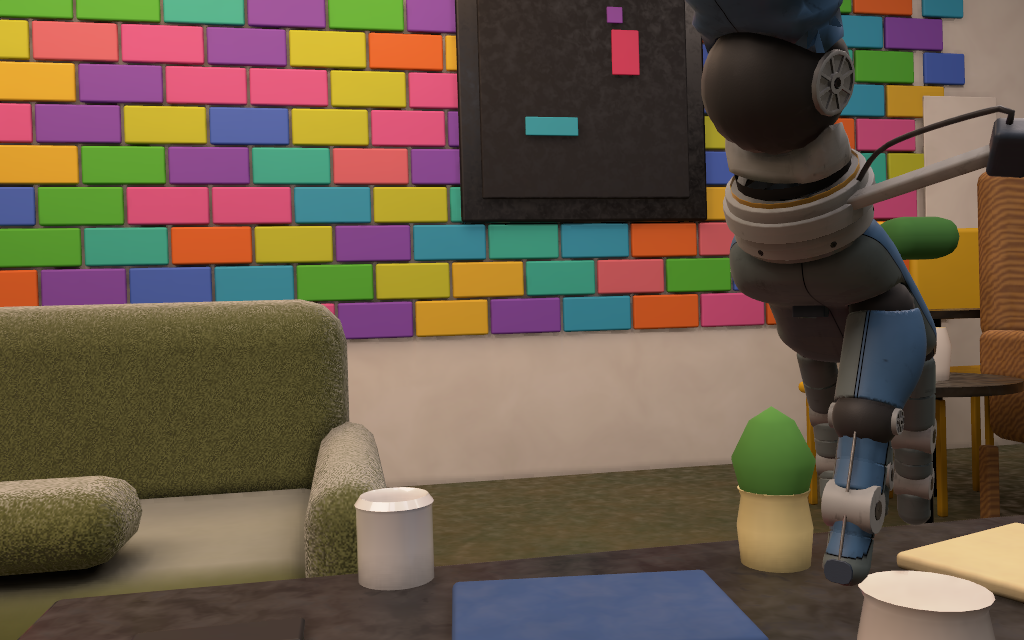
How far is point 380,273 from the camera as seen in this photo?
3.911m

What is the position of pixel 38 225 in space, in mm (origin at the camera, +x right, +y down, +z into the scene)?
(-2065, -412, 3646)

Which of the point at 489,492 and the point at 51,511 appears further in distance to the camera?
the point at 489,492

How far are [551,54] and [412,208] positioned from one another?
1002mm

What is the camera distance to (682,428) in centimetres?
423.1

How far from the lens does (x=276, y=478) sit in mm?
1923

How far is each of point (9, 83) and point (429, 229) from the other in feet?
6.243

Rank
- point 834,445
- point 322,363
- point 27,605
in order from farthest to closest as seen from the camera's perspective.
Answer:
point 322,363, point 27,605, point 834,445

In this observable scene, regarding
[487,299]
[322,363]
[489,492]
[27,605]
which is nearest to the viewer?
[27,605]

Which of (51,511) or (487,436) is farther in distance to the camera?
(487,436)

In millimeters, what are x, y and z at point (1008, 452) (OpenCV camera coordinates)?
(2599, 694, 4376)

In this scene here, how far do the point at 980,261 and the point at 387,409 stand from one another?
2544 mm

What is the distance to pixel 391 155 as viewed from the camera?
391.8 centimetres

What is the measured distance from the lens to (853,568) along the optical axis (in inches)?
19.45

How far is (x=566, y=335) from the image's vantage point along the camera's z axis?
4111mm

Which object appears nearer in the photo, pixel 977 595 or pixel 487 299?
pixel 977 595

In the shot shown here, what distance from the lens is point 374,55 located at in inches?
153.56

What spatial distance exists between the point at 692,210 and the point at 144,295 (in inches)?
103.00

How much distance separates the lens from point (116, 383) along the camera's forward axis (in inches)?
73.05

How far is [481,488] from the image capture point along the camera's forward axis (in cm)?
386.4

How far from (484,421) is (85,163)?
6.983 feet

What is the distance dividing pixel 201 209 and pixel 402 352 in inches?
43.69

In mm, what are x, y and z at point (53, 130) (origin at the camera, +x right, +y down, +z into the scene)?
(-1994, -824, 3635)
